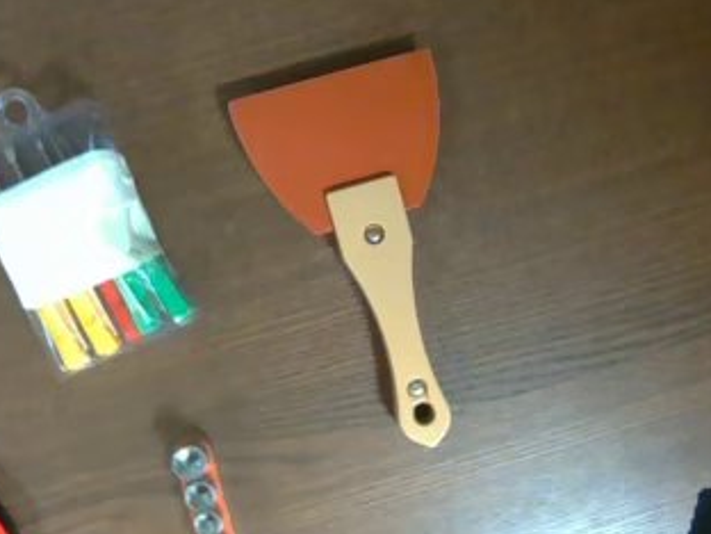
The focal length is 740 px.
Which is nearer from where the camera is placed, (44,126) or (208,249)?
(44,126)

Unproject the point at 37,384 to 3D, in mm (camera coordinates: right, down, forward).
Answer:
(-153, 57, 351)

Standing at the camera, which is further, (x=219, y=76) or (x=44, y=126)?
(x=219, y=76)

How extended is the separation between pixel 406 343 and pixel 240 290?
0.084 m

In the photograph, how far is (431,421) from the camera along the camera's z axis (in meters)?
0.357

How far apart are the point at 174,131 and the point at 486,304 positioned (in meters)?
0.175

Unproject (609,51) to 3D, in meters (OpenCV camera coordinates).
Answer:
(0.127, -0.108, 0.372)

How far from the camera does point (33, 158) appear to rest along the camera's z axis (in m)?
0.316

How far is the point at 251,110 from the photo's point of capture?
1.120 feet

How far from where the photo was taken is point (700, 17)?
37.6cm

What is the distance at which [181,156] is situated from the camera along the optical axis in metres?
0.353

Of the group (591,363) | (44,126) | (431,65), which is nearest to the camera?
(44,126)

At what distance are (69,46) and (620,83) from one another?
0.892ft

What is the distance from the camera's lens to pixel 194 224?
0.355 metres

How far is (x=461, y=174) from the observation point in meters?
0.367

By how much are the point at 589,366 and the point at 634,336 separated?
28mm

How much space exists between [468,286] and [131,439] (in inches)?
7.12

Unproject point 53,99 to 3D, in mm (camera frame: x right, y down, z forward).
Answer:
(-145, -80, 347)

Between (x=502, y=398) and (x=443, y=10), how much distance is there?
194 millimetres

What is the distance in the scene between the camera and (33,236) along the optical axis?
314 millimetres

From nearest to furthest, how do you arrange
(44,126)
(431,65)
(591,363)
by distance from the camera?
(44,126) < (431,65) < (591,363)

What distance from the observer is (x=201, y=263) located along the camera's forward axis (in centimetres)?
35.6
